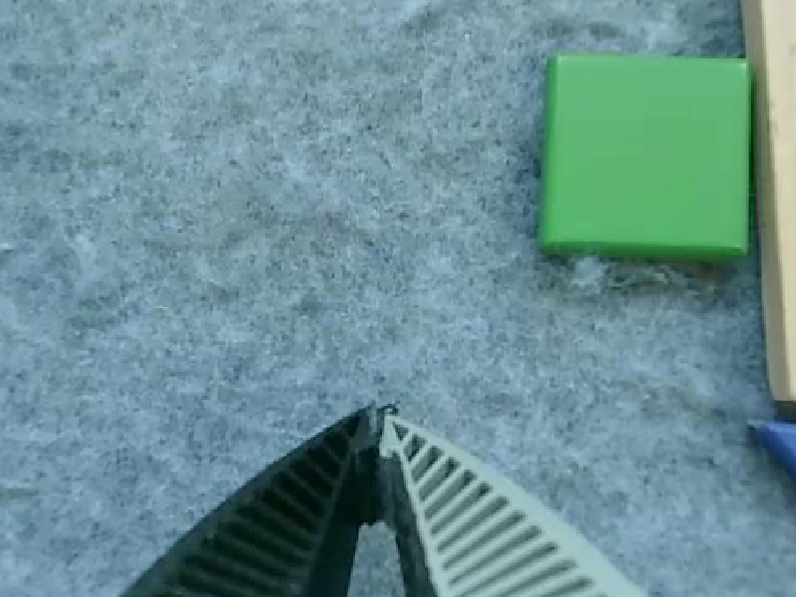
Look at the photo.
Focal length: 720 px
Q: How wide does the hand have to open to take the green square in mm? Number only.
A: 34
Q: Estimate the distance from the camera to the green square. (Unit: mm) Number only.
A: 123
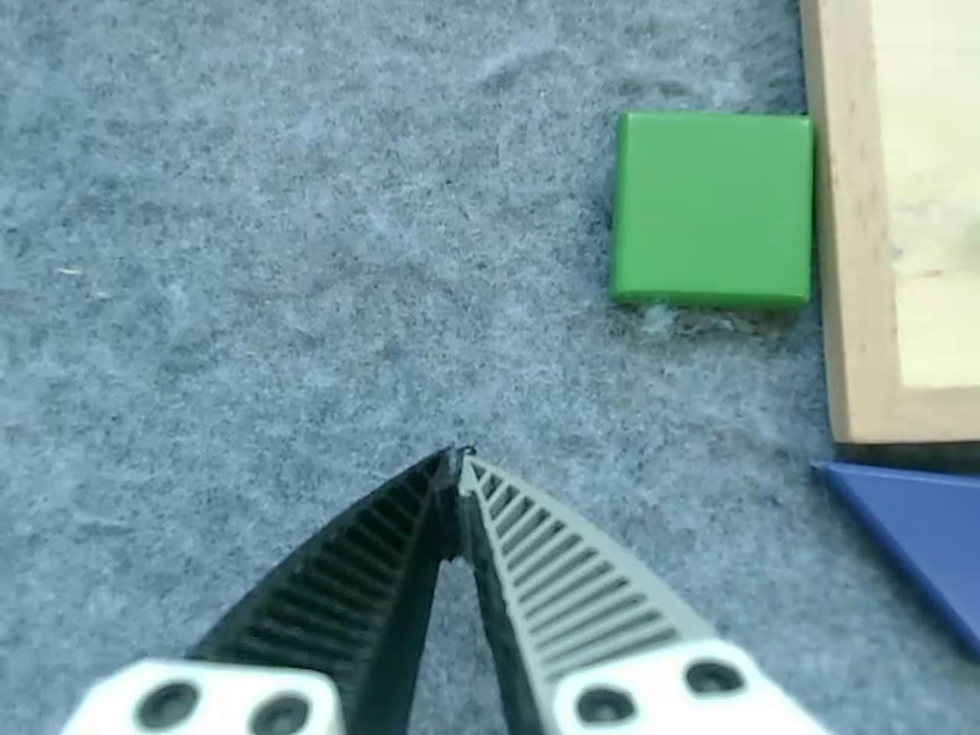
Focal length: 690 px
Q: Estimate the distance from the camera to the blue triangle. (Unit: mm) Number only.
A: 117
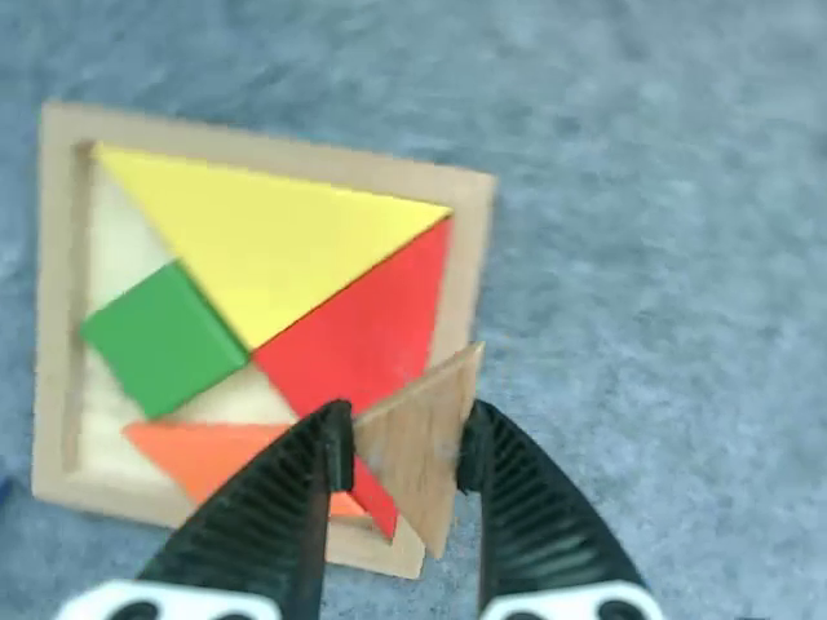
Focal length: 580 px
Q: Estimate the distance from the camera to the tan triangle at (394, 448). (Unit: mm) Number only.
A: 117
